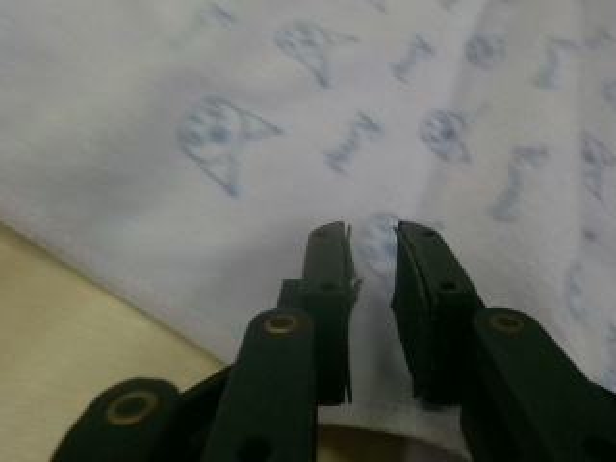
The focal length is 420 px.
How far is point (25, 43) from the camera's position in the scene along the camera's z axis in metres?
0.122

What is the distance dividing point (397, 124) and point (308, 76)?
40mm

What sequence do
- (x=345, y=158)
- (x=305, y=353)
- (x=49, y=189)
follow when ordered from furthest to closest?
(x=345, y=158)
(x=49, y=189)
(x=305, y=353)

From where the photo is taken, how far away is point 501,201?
15.1 centimetres

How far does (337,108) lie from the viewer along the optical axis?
0.534 ft

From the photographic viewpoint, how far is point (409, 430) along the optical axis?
0.312 feet

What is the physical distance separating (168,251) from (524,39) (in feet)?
0.624

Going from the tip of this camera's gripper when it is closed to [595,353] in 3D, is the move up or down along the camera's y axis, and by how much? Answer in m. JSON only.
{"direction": "down", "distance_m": 0.035}

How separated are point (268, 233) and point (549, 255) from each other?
0.093 meters

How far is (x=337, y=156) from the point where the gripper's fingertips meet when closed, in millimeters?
51

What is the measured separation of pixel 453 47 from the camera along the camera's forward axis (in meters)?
0.190

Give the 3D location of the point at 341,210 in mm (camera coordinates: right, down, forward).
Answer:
(11, -7, 138)

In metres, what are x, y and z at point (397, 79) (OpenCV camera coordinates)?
(0.038, -0.065, 0.177)

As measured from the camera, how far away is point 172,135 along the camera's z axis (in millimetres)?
129

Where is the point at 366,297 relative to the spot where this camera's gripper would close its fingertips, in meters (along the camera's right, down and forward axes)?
(0.001, 0.012, 0.008)

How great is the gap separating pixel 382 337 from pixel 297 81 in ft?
0.338

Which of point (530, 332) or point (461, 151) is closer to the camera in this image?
point (530, 332)

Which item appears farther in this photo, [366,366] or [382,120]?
[382,120]

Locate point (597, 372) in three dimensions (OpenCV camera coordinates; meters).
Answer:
(0.097, 0.047, 0.133)

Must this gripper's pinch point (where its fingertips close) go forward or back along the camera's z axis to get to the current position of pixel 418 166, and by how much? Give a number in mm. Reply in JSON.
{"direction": "forward", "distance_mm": 48}

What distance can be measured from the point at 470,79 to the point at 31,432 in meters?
0.198

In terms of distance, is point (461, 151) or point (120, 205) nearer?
point (120, 205)

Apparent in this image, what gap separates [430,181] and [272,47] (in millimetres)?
82

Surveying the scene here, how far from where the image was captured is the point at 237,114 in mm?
143

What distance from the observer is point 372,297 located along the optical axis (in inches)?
4.79

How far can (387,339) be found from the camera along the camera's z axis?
0.114 m

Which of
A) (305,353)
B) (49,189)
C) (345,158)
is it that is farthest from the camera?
(345,158)
